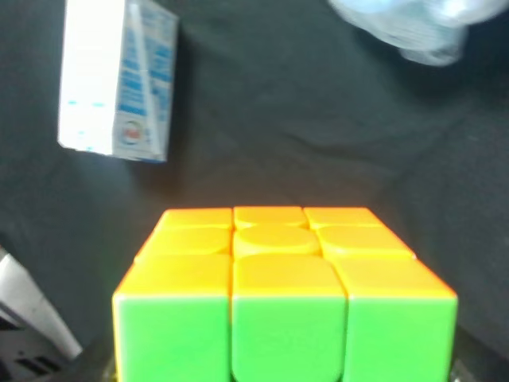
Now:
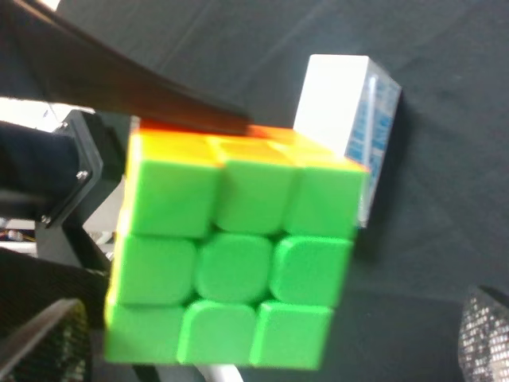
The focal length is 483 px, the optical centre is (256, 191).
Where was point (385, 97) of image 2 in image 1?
[157, 26]
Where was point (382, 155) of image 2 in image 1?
[170, 87]
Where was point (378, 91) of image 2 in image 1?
[145, 19]
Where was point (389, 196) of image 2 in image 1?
[180, 128]
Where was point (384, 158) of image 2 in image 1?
[173, 90]
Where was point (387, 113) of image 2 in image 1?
[165, 43]
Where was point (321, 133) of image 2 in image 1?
[91, 65]
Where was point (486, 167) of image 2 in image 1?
[258, 88]
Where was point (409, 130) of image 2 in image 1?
[190, 59]
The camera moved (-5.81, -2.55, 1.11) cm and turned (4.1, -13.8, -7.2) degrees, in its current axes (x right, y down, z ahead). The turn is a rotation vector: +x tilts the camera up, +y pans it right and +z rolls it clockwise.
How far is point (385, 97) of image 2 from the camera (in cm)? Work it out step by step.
Same point in image 1: (157, 26)
Lens distortion: small
With the camera's turn undone = (157, 26) rotated by (-4.1, 13.8, 7.2) degrees = (294, 62)
Parallax in x = 294 - 385 = -91 px
Pixels from centre = 294 - 256 = 38 px
Depth = (focal length · move right - pixels from centre · move ahead) / parallax = (483 · (-5.81) - 38 · 1.11) / (-91) = (-2806.23 - 42.18) / (-91) = -2848.41 / (-91) = 31.3 cm
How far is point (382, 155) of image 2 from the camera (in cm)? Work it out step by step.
Same point in image 1: (170, 87)
Lens distortion: small
With the camera's turn undone = (170, 87) rotated by (-4.1, 13.8, 7.2) degrees = (299, 121)
Parallax in x = 299 - 382 = -83 px
Pixels from centre = 299 - 256 = 43 px
Depth = (focal length · move right - pixels from centre · move ahead) / parallax = (483 · (-5.81) - 43 · 1.11) / (-83) = (-2806.23 - 47.73) / (-83) = -2853.96 / (-83) = 34.4 cm
